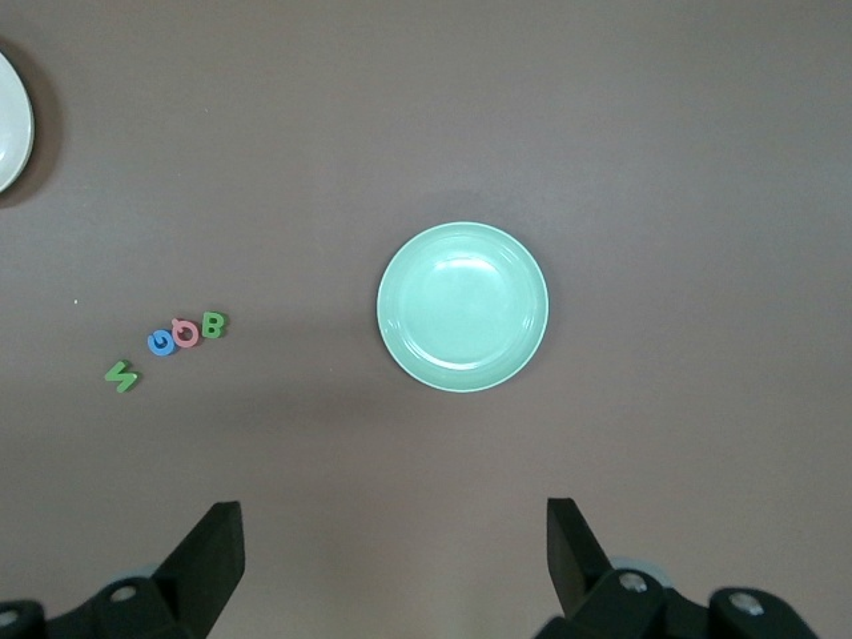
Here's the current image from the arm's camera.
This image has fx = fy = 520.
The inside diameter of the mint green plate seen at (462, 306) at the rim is 18.5 centimetres.
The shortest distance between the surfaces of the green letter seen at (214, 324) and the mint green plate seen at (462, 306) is 18.2 centimetres.
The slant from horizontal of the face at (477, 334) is 1 degree.
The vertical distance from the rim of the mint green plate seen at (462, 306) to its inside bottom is 1.9 centimetres.
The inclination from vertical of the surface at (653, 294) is 90 degrees.
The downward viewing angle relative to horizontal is 83 degrees.
